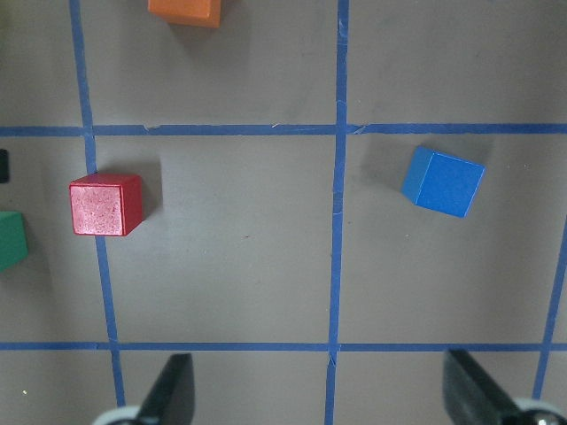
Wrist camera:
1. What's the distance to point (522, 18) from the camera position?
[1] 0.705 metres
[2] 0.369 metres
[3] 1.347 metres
2
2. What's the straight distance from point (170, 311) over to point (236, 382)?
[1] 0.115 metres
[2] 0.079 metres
1
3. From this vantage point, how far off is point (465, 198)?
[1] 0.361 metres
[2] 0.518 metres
1
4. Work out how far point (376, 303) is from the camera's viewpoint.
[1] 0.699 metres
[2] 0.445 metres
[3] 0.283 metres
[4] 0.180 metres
2
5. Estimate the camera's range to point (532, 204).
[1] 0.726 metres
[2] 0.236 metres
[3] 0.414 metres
3
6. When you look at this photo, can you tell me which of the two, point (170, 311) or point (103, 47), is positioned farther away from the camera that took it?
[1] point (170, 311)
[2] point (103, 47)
1
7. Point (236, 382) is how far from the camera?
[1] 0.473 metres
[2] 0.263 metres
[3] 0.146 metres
1
